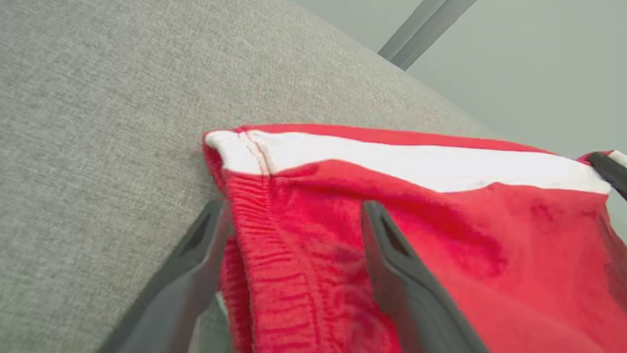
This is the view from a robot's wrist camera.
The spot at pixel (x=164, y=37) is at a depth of 0.158 m.
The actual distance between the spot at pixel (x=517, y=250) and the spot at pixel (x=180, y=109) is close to 0.178 m.
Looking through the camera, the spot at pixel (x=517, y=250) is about 0.180 m away.
